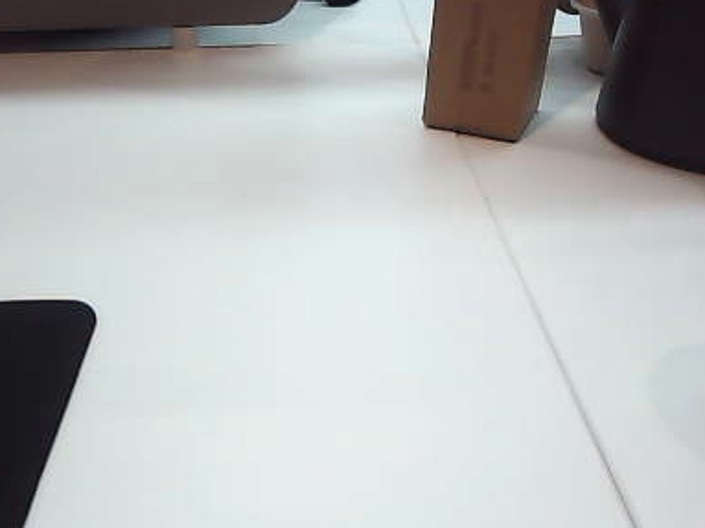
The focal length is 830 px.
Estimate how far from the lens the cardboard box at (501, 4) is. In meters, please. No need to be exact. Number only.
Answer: 0.53
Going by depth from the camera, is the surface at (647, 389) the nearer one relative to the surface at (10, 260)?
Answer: Yep.
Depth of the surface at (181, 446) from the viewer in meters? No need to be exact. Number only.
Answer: 0.31
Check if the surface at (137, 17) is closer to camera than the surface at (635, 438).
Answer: Nope.
